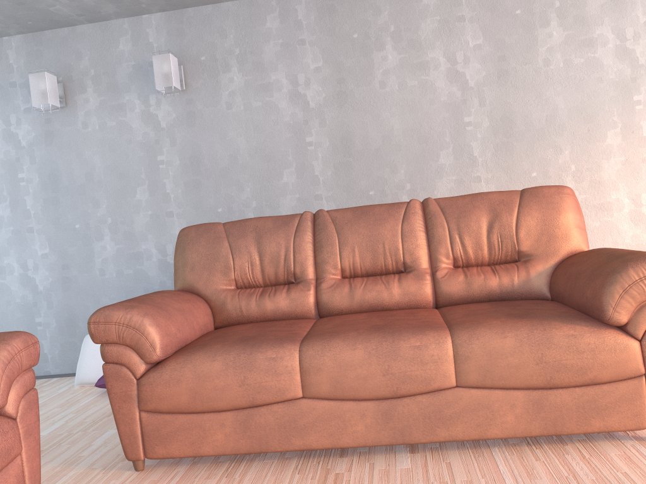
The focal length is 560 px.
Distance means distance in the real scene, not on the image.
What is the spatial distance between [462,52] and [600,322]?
2.24 metres

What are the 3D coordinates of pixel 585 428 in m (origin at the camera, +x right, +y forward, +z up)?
(0.92, 1.95, -0.65)

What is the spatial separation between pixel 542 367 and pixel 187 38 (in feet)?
10.3

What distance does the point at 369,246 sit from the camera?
272cm

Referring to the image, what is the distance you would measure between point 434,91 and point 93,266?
266 cm

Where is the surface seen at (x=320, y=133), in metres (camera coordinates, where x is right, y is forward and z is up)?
(-0.02, 3.77, 0.73)

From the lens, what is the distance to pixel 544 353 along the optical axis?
194 centimetres

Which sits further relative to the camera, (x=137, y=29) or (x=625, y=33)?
(x=137, y=29)

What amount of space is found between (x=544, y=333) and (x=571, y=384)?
198mm

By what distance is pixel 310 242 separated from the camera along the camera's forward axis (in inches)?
110

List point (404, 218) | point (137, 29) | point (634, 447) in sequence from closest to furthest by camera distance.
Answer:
1. point (634, 447)
2. point (404, 218)
3. point (137, 29)

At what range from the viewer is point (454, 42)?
12.0 ft

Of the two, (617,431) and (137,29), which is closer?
(617,431)

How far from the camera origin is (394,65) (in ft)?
12.1

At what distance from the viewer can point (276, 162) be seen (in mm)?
3809

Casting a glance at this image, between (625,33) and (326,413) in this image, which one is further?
(625,33)

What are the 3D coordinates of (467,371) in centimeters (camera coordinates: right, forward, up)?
(51, 199, -46)

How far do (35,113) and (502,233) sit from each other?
3321mm

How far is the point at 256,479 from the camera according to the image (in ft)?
6.54

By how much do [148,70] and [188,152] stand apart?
25.2 inches

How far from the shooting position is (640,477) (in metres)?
1.72

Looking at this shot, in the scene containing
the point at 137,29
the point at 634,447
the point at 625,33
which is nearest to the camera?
the point at 634,447

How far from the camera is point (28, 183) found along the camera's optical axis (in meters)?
4.02
